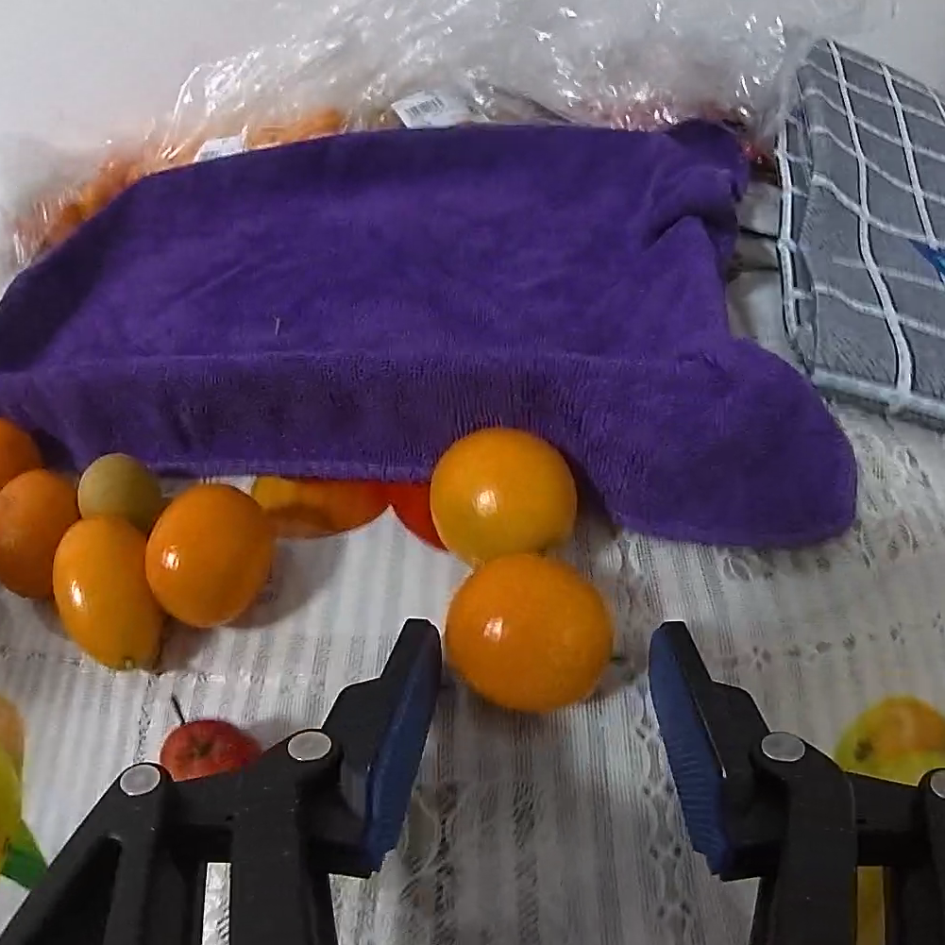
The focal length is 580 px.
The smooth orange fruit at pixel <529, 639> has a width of three centimetres.
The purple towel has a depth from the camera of twenty-one centimetres.
